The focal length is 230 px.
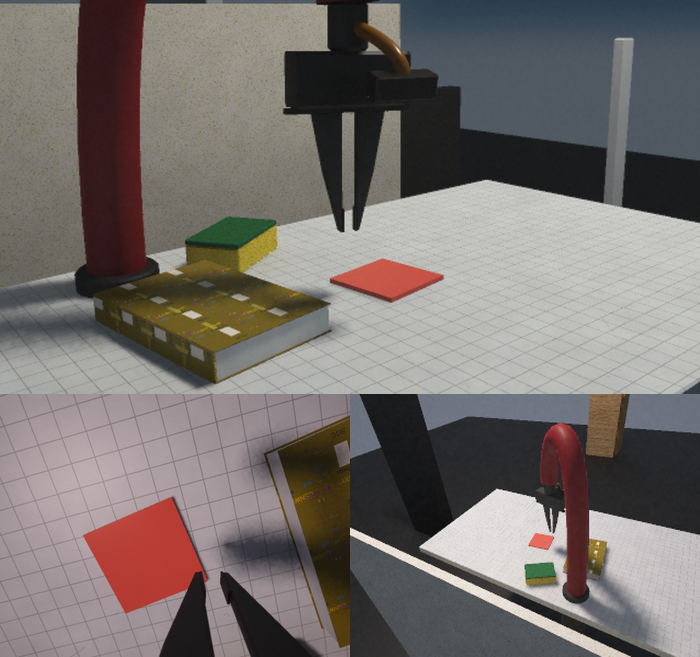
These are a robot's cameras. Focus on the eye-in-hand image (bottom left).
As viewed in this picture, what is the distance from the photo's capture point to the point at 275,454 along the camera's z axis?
0.183m

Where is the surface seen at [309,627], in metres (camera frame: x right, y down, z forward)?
(0.144, 0.108, 0.243)

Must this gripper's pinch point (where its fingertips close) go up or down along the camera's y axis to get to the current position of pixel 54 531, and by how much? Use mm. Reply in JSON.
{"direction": "up", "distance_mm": 29}

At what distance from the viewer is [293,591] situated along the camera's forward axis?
0.764ft

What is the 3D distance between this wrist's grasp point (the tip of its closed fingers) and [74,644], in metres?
0.186

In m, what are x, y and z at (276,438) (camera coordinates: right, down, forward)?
(0.088, -0.076, 0.198)

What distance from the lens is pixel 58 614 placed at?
0.775 ft

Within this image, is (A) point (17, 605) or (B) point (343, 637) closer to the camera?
(B) point (343, 637)

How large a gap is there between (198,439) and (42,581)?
202mm

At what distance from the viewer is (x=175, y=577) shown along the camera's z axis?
0.222 m

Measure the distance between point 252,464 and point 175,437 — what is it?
0.072 meters

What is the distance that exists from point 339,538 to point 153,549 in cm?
16.0

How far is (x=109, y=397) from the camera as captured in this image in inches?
7.44

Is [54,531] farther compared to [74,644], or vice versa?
[74,644]

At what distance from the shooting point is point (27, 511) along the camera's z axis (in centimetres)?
21.1

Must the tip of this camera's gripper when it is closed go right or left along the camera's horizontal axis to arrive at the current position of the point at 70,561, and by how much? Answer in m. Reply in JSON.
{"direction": "left", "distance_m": 0.127}

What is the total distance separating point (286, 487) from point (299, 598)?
121 mm

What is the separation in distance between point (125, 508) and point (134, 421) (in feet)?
0.245

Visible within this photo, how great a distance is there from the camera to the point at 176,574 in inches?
8.72

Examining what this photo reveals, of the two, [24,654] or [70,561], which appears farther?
[24,654]

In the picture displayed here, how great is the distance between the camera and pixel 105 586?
22.9 centimetres

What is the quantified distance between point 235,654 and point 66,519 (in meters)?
0.226

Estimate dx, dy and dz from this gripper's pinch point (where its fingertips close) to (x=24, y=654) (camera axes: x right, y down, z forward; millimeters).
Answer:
(-187, 105, 94)

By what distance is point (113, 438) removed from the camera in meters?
0.197

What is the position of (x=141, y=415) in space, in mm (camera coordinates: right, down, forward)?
(-29, -93, 193)
